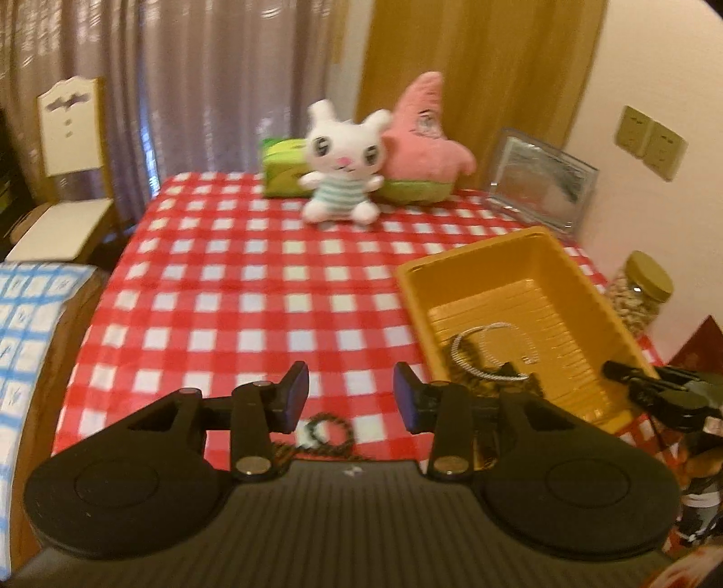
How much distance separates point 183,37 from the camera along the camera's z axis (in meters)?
0.94

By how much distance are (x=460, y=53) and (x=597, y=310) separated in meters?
0.48

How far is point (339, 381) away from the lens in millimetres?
321

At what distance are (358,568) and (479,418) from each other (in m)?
0.06

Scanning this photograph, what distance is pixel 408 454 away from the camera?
27.2 centimetres

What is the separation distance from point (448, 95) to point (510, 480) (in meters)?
0.64

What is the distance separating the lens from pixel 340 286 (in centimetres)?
41.7

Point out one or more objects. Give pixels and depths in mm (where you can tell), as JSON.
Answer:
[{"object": "green box", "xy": [285, 168], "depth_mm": 500}, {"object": "tray", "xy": [520, 272], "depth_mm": 403}, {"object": "dark bead string", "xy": [326, 430]}, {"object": "chair", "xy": [68, 149]}]

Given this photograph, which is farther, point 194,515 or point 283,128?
point 283,128

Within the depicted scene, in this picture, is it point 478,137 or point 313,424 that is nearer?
point 313,424

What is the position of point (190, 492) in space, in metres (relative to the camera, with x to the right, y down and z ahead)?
(-0.029, 0.038, 0.048)

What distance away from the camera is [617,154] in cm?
47.5

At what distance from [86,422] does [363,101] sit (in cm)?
61.3

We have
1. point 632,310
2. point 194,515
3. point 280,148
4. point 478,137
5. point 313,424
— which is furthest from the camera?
point 478,137

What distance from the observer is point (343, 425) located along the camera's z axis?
0.933ft

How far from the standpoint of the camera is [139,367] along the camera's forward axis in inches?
11.12

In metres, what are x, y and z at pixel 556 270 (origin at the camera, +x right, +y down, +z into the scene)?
(0.254, -0.020, 0.365)

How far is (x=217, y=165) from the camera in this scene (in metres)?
1.36
